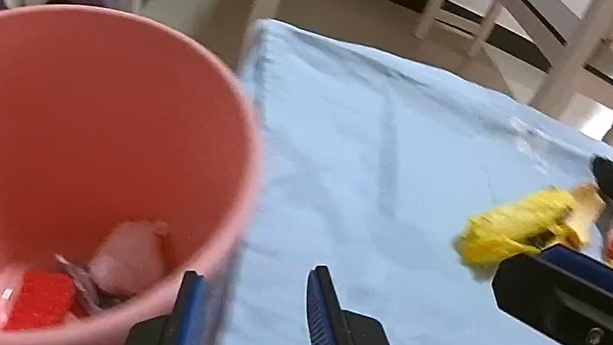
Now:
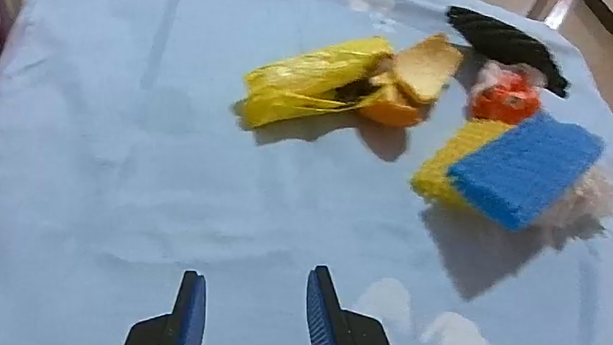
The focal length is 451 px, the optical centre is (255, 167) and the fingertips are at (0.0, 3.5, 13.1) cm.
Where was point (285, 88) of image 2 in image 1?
[503, 234]
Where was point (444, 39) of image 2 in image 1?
[592, 188]
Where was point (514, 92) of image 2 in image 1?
out of view
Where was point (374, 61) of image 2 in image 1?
[560, 212]
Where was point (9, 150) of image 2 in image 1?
[288, 274]
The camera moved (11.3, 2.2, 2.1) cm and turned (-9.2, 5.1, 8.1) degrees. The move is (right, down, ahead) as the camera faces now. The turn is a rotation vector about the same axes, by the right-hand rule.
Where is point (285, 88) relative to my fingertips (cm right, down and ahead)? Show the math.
In image 1: (503, 234)
Lens distortion: too large to triangulate
Estimated depth ≈ 23.2 cm
Right of the camera = (x - centre x) × depth / focal length = (285 - 255) × 23.2 / 451 = 1.5 cm
Down from the camera = (y - centre y) × depth / focal length = (88 - 167) × 23.2 / 451 = -4.1 cm
From the fingertips = (right, down, depth) - fingertips = (1.5, -4.1, 23.2) - (0.0, 3.5, 13.1) = (1.5, -7.6, 10.1) cm
If I closed now, would that point be between the fingertips? no
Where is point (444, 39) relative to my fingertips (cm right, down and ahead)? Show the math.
In image 1: (592, 188)
Lens distortion: too large to triangulate
Estimated depth ≈ 29.2 cm
Right of the camera ≈ 13.5 cm
Down from the camera ≈ -9.1 cm
From the fingertips = (right, down, depth) - fingertips = (13.5, -9.1, 29.2) - (0.0, 3.5, 13.1) = (13.5, -12.6, 16.1) cm
If I closed now, would that point be between the fingertips? no
